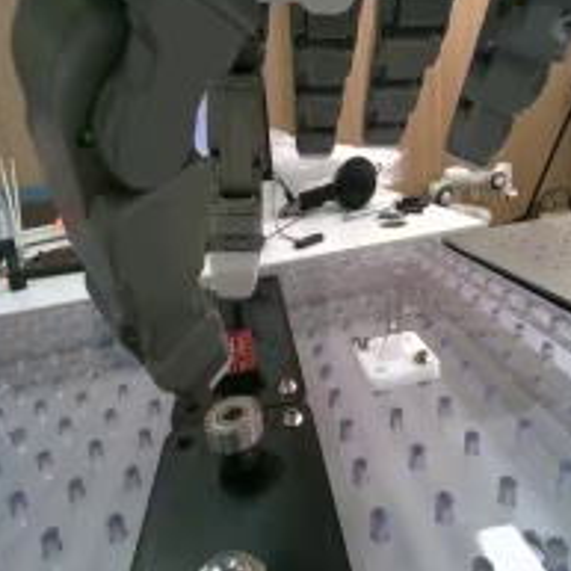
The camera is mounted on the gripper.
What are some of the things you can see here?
There is a dark grey robotic hand, a metal ring on a black plate, a small white block, a table surface full of holes, and some black headphones in the back.
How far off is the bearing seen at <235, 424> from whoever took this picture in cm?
15.8 centimetres or so.
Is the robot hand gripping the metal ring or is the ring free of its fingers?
The ring looks free of the fingers, sitting just below the fingertips.
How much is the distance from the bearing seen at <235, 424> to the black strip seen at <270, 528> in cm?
I get 3.4 centimetres.
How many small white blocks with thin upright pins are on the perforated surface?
There is one white block with thin upright pins.
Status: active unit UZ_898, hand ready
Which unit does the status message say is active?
UZ_898
